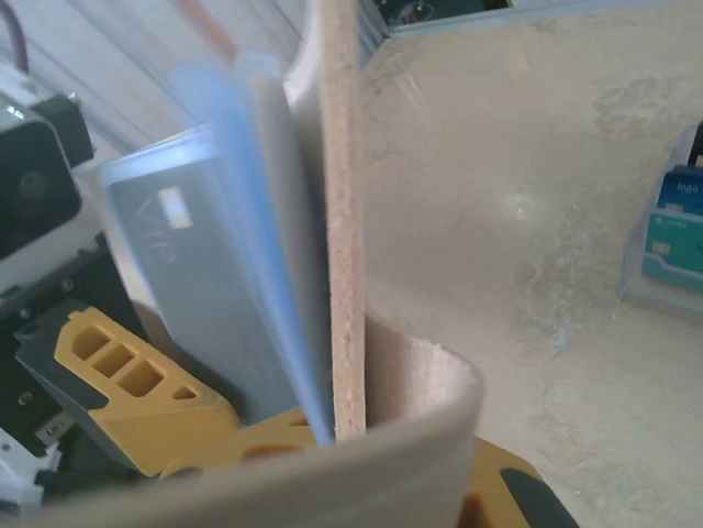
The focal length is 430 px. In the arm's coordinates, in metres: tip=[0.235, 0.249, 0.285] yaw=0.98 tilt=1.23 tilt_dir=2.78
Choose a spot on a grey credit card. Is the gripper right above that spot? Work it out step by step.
Grey credit card: at (203, 286)
Where the gripper would land: below the image
Offset right in the image ≈ -0.038 m
Offset up in the image ≈ 0.038 m
Image right, in the arm's axes = (cos(yaw), sin(yaw)) = (cos(0.98), sin(0.98)) = (0.557, 0.830)
Image up, in the arm's axes = (-sin(yaw), cos(yaw)) = (-0.830, 0.557)
Move = offset right * image right + offset up * image up = -0.038 * (0.557, 0.830) + 0.038 * (-0.830, 0.557) = (-0.053, -0.010) m
Target = tip + move = (0.235, 0.249) + (-0.053, -0.010) = (0.182, 0.239) m
Length of the move = sqrt((-0.053)^2 + (-0.010)^2) = 0.054 m
Lined up (within 0.02 m)? 0.054 >= 0.02, so no
